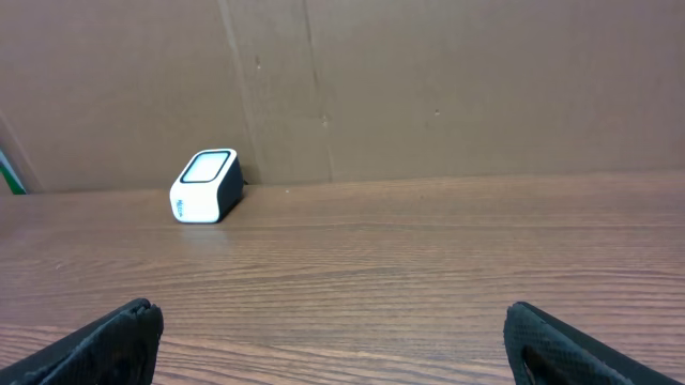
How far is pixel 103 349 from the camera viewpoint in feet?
0.238

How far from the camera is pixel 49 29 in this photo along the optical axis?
667 mm

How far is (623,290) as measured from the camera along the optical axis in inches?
12.98

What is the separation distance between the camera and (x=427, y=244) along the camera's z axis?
441 millimetres

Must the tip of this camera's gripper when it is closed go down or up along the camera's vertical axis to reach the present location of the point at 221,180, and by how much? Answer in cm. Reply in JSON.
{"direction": "up", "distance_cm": 5.3}

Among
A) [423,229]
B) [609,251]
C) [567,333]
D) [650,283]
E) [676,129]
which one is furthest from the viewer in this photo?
[676,129]

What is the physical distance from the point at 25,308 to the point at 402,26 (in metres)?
0.639

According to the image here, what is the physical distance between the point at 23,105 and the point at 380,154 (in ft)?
2.636

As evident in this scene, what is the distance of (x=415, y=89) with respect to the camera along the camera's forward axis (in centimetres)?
56.4

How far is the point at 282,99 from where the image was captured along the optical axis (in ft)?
2.041

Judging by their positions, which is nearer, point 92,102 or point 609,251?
point 609,251

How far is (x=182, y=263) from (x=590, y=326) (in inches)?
18.45

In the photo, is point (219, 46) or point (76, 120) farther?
point (76, 120)

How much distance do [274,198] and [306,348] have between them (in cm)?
35.5

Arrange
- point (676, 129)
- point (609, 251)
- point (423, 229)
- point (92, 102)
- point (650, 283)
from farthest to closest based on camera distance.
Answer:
point (92, 102) > point (676, 129) > point (423, 229) > point (609, 251) > point (650, 283)

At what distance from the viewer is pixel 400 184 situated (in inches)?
24.24

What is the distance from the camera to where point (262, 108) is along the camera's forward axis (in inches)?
25.09

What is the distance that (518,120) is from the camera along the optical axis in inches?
21.69

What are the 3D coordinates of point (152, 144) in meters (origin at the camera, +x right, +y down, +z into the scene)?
(-0.395, -0.098, 0.730)

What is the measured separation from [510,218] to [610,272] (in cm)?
13.3

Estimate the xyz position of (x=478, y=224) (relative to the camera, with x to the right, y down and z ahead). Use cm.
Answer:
(18.8, 4.4, 46.7)

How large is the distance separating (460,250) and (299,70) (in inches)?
15.46

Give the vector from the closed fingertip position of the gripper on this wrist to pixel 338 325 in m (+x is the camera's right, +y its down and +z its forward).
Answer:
(0.000, 0.096, 0.243)

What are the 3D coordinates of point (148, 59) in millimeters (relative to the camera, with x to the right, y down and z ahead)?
(-358, -247, 645)

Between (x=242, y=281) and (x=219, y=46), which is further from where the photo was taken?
(x=219, y=46)

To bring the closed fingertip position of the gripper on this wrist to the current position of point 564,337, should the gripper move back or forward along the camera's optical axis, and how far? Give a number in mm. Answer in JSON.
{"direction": "back", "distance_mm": 23}

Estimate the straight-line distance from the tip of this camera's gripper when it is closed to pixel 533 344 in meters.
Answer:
0.048
